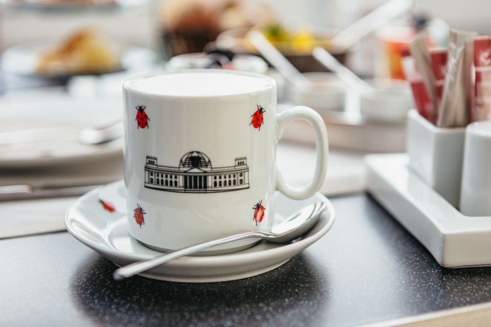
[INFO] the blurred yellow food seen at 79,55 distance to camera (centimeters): 120
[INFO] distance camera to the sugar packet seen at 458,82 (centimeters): 54
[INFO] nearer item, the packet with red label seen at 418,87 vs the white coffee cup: white coffee cup
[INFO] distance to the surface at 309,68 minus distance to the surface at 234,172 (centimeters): 49
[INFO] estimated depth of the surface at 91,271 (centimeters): 49
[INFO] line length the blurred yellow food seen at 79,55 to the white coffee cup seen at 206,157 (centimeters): 77
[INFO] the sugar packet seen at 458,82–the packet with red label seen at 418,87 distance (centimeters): 4
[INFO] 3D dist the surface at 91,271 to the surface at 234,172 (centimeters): 10
